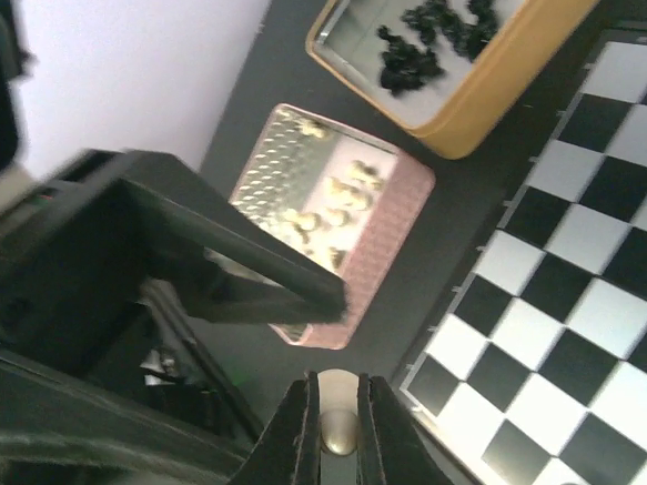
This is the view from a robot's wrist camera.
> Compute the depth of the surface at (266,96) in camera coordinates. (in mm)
534
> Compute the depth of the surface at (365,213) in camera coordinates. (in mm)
378
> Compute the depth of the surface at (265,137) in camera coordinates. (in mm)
432
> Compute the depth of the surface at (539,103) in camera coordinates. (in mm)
296
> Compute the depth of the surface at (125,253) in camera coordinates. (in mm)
143
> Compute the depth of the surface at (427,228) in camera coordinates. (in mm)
335
